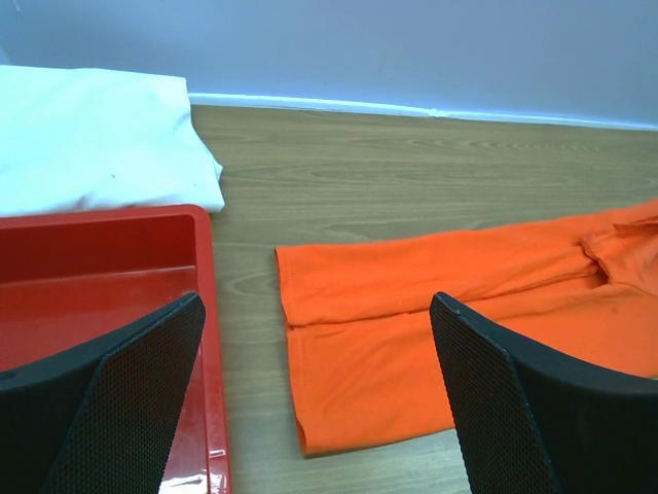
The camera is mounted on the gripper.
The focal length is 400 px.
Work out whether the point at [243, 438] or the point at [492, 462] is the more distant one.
point at [243, 438]
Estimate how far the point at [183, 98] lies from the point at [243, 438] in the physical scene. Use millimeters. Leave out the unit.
418
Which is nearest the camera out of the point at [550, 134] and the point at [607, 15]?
point at [607, 15]
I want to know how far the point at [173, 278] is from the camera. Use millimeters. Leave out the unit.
403
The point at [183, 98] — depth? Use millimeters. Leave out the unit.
519
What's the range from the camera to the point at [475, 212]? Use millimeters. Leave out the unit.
530
